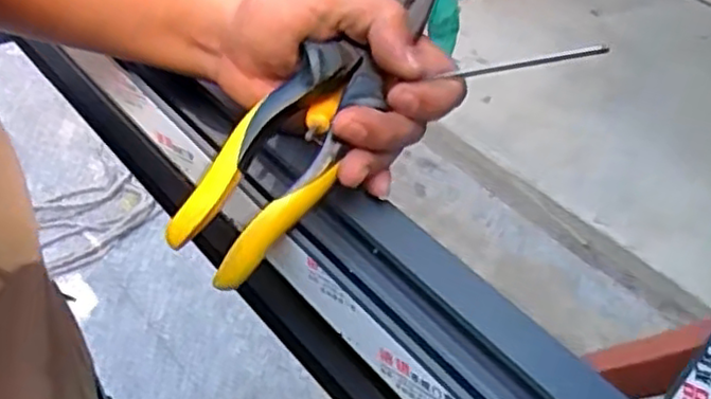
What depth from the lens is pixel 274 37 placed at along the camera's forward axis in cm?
37.1

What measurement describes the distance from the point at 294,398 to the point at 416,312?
139.7cm

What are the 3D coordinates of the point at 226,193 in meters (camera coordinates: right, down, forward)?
(-0.066, -0.003, 0.362)

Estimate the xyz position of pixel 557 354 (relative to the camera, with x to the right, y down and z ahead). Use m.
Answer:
(0.096, 0.073, 0.340)

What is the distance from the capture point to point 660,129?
2236 millimetres

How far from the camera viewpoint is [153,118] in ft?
1.502

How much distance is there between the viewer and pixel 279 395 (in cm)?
171.1

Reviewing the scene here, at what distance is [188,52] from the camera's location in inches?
16.41

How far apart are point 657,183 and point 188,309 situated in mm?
1461

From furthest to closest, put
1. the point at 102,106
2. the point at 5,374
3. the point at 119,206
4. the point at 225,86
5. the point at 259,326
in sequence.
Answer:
1. the point at 119,206
2. the point at 259,326
3. the point at 102,106
4. the point at 225,86
5. the point at 5,374

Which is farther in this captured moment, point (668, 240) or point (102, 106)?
point (668, 240)

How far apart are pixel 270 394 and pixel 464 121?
1190 millimetres

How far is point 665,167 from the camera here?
7.276 ft

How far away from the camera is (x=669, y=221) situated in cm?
219.7

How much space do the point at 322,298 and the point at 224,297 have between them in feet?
5.120

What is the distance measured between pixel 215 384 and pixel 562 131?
1341 mm

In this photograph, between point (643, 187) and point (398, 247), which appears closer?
point (398, 247)

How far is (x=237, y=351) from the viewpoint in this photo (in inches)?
70.61

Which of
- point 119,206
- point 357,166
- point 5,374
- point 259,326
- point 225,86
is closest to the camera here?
point 5,374

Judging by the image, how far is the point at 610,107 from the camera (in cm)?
225.9

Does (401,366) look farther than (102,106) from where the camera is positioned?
No

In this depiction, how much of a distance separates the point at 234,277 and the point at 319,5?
144 millimetres

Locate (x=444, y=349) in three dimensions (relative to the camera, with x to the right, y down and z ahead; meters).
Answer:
(0.046, 0.077, 0.366)
